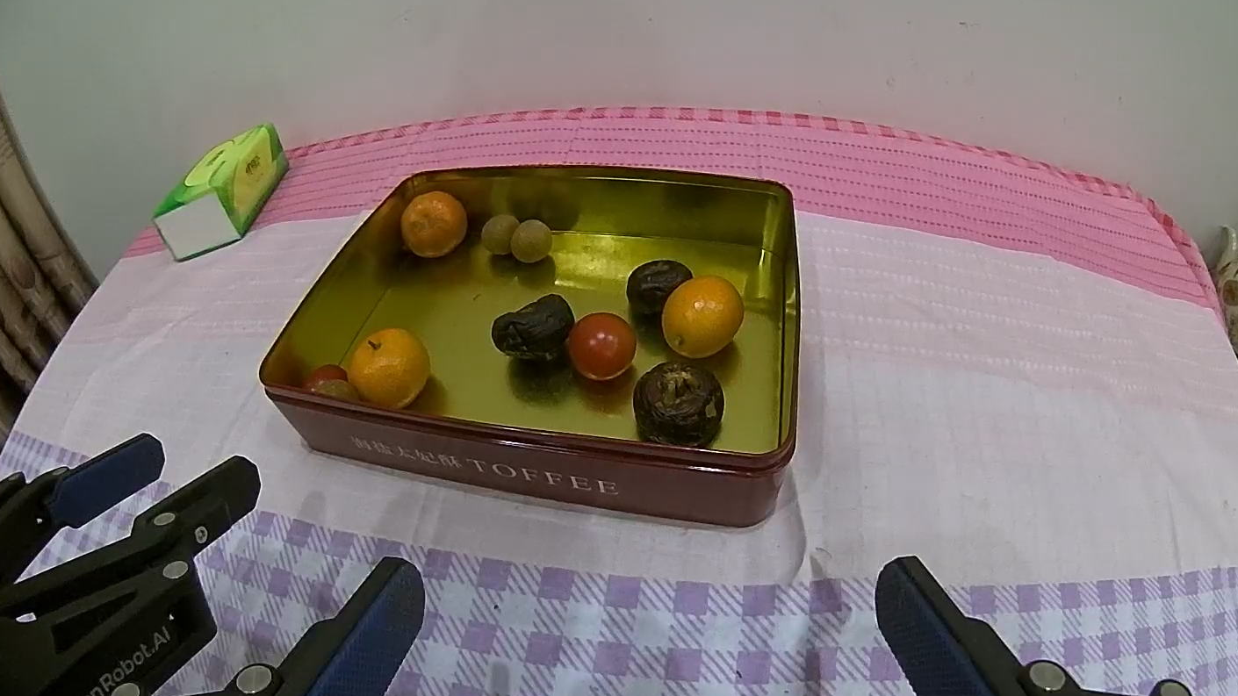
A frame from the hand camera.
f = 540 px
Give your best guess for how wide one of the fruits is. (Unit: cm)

approximately 3.1 cm

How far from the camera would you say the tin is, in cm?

approximately 20.2 cm

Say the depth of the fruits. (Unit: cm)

approximately 23.9 cm

